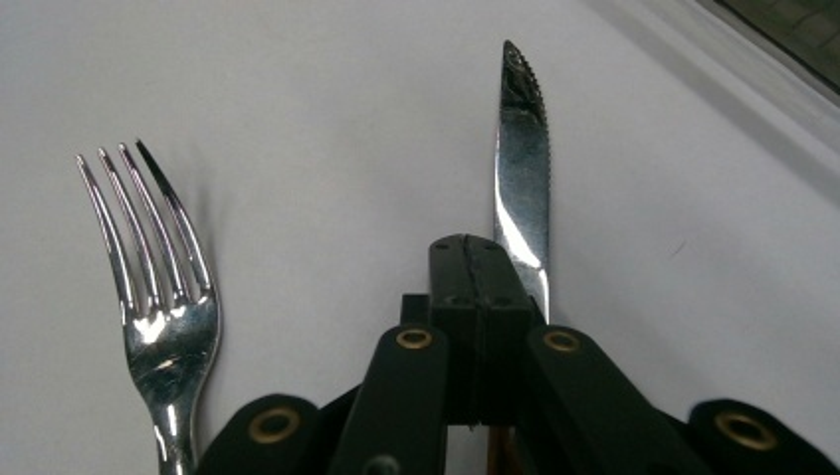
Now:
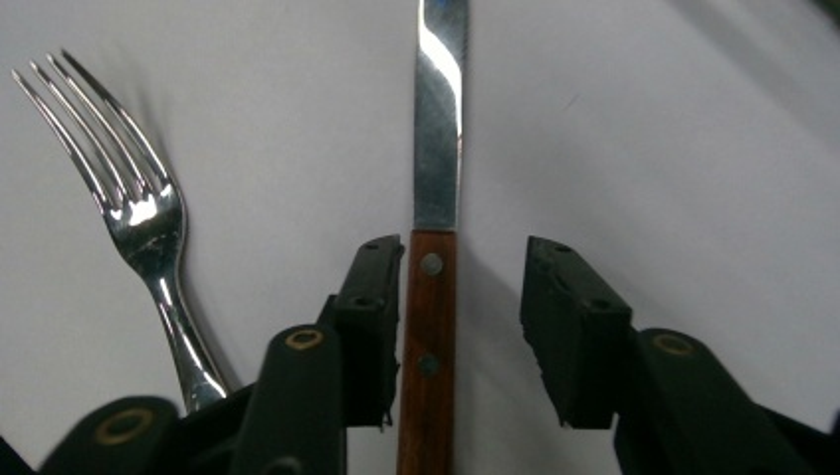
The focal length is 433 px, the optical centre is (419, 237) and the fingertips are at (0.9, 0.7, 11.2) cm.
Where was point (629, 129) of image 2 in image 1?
[748, 287]
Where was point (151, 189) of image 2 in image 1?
[188, 297]
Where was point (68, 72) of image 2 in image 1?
[136, 163]
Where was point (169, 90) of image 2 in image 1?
[233, 191]
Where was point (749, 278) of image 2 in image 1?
out of view
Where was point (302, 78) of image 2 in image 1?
[379, 193]
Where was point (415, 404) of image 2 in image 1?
out of view
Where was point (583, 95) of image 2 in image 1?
[692, 244]
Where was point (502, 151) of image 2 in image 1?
[599, 298]
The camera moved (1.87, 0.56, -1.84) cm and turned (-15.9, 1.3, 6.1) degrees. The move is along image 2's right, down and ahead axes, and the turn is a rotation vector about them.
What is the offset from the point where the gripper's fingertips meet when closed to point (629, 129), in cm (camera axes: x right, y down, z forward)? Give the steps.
In image 1: (748, 287)
Lens distortion: small
Corrected for the turn = (748, 287) rotated by (15.9, -1.3, -6.1) degrees = (735, 131)
Shift in x = 735 - 629 = 106 px
Pixels from centre = 735 - 419 = 316 px
Depth = (focal length * move right - pixels from centre * move ahead) / shift = (433 * 1.87 - 316 * (-1.84)) / 106 = (809.71 - (-581.44)) / 106 = 1391.15 / 106 = 13.1 cm
Right of the camera = (x - centre x) * depth / focal length = (629 - 419) * 13.1 / 433 = 6.4 cm
Down from the camera = (y - centre y) * depth / focal length = (129 - 237) * 13.1 / 433 = -3.3 cm
From the fingertips = (right, down, depth) - fingertips = (6.4, -3.3, 13.1) - (0.9, 0.7, 11.2) = (5.5, -4.0, 1.9) cm
Between the fingers? no
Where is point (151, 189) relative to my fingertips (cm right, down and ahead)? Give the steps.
In image 1: (188, 297)
Lens distortion: small
Corrected for the turn = (188, 297) rotated by (15.9, -1.3, -6.1) degrees = (178, 201)
Shift in x = 178 - 151 = 27 px
Pixels from centre = 178 - 419 = -241 px
Depth = (focal length * move right - pixels from centre * move ahead) / shift = (433 * 1.87 - (-241) * (-1.84)) / 27 = (809.71 - 443.44) / 27 = 366.27 / 27 = 13.6 cm
Right of the camera = (x - centre x) * depth / focal length = (151 - 419) * 13.6 / 433 = -8.4 cm
Down from the camera = (y - centre y) * depth / focal length = (189 - 237) * 13.6 / 433 = -1.5 cm
From the fingertips = (right, down, depth) - fingertips = (-8.4, -1.5, 13.6) - (0.9, 0.7, 11.2) = (-9.3, -2.2, 2.4) cm
Between the fingers? no
